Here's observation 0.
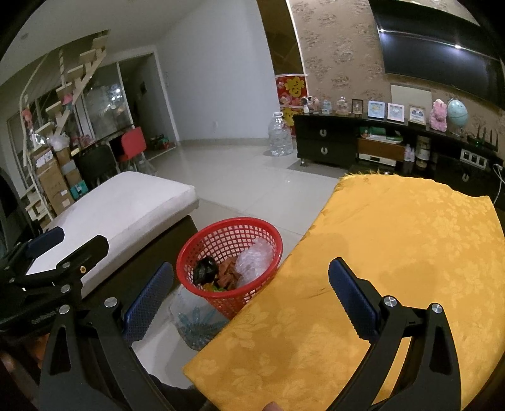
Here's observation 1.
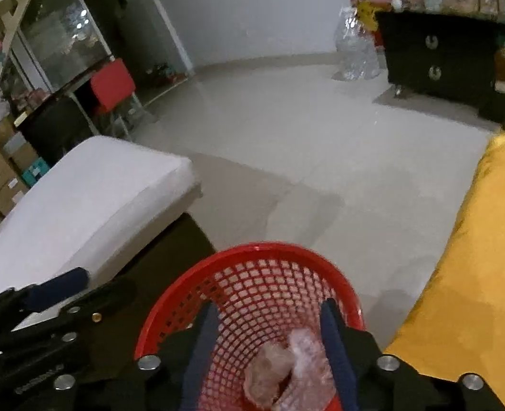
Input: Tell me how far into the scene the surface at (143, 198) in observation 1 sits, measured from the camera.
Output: Close to 453 mm.
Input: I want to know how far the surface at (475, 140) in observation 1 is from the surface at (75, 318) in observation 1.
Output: I get 1177 mm.
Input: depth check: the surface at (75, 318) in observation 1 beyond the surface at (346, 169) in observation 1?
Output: No.
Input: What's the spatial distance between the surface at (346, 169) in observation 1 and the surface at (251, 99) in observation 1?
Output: ~1069 mm
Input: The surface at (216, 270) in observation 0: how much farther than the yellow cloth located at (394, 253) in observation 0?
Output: Estimated 101 mm.
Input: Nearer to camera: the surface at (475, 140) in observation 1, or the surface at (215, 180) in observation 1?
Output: The surface at (475, 140) in observation 1.
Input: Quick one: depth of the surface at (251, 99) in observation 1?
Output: Maybe 1821 mm.
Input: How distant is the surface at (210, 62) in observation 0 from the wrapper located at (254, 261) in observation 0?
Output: 2661 mm or so.
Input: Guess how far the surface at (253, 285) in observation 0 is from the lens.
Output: 275 mm from the camera.
